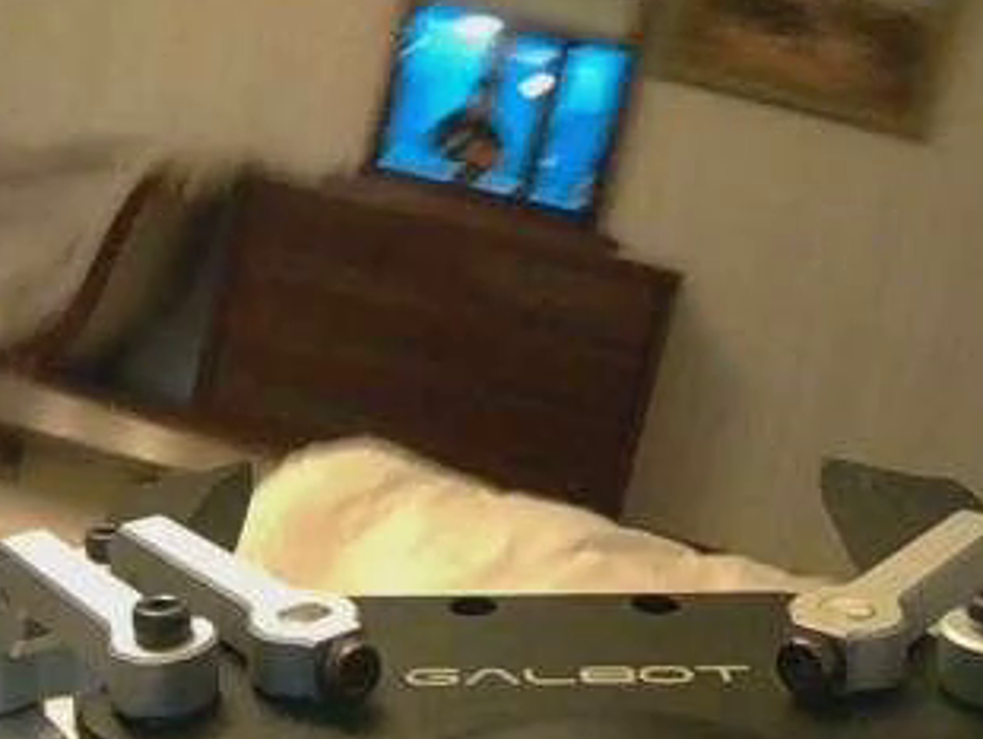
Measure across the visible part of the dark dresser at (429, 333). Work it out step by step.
Physical span ≈ 109.5 cm
Edges: (223, 291), (652, 380)
Apparent span = √((652 - 223)² + (380 - 291)²) = 438 px
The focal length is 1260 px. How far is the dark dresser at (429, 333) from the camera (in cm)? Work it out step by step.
Distance from the camera = focal length × physical span / apparent span = 1260 × 109.5 / 438 = 315.0 cm
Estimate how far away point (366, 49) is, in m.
3.571
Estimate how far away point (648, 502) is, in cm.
358.0
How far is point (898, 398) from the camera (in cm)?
354.0
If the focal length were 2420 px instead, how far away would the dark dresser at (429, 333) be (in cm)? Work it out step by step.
Distance from the camera = focal length × physical span / apparent span = 2420 × 109.5 / 438 = 605.0 cm
